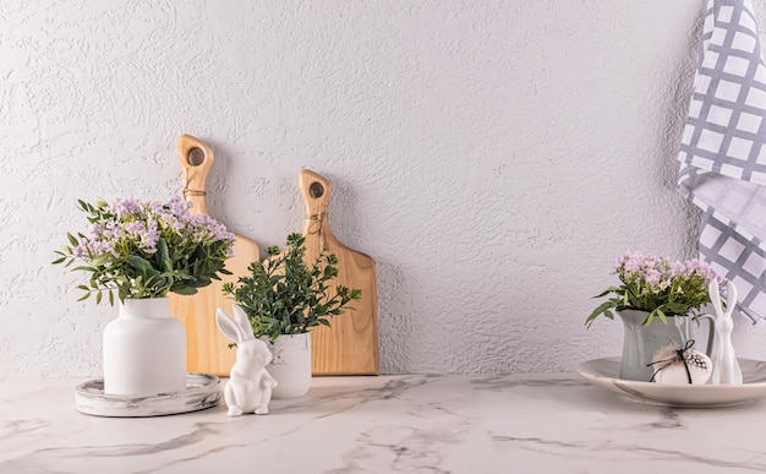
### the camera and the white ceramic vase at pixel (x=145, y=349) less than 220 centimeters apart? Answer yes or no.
Yes

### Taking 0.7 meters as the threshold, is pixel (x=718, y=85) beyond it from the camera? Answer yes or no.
Yes

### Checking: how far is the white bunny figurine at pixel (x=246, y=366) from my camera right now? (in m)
1.481 meters

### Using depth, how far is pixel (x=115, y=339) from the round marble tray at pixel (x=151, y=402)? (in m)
0.097 meters

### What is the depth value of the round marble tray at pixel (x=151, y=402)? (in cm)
147.4 centimeters

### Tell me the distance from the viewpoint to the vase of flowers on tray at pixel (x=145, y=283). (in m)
1.506 meters

